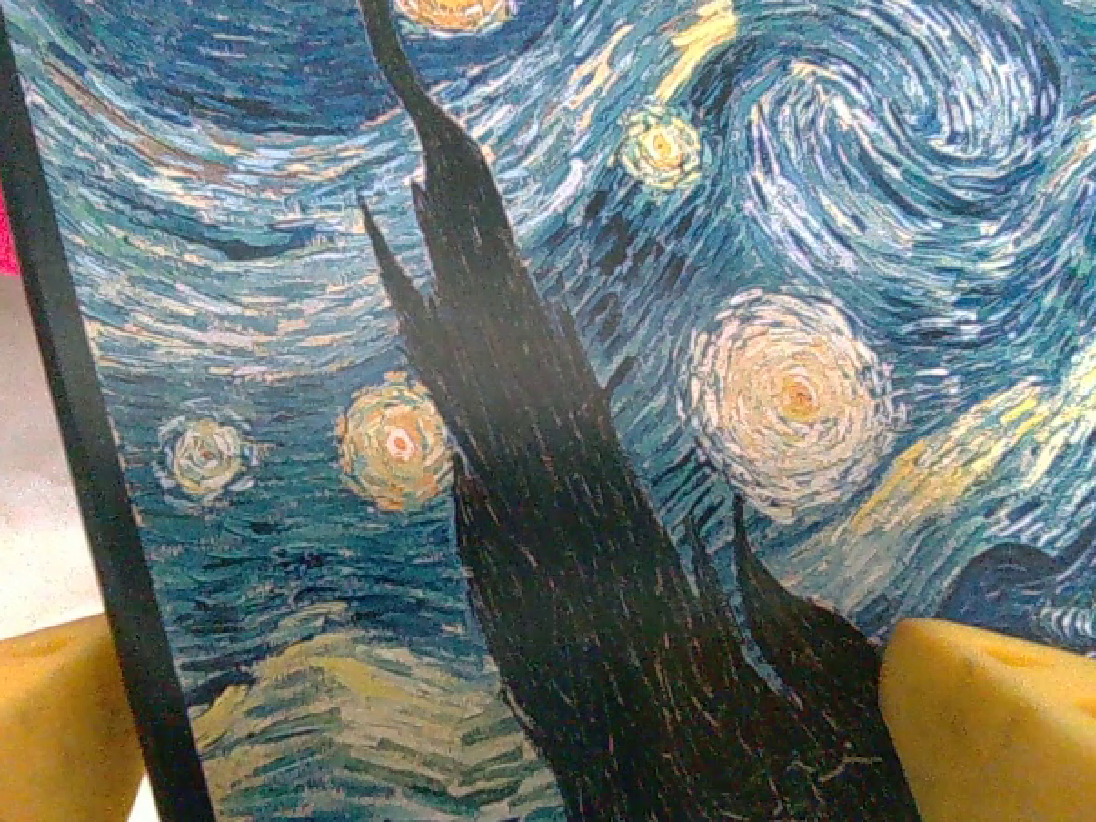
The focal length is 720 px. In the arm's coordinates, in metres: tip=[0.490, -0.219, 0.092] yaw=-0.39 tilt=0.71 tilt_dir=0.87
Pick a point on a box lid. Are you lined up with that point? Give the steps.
Box lid: pixel (678, 313)
Spot straight below the gripper: (526, 652)
Offset right in the picture ≈ 0.017 m
Offset up in the picture ≈ 0.044 m
Picture right, in the arm's axes = (cos(yaw), sin(yaw)) = (cos(-0.39), sin(-0.39)) = (0.925, -0.380)
Picture up, in the arm's axes = (-sin(yaw), cos(yaw)) = (0.380, 0.925)
Move = offset right × picture right + offset up × picture up = 0.017 × (0.925, -0.380) + 0.044 × (0.380, 0.925) = (0.032, 0.034) m
Goal = tip + move = (0.490, -0.219) + (0.032, 0.034) = (0.522, -0.185) m
Length of the move = √(0.032² + 0.034²) = 0.047 m
Lined up (within 0.02 m)? 0.047 ≥ 0.02, so no
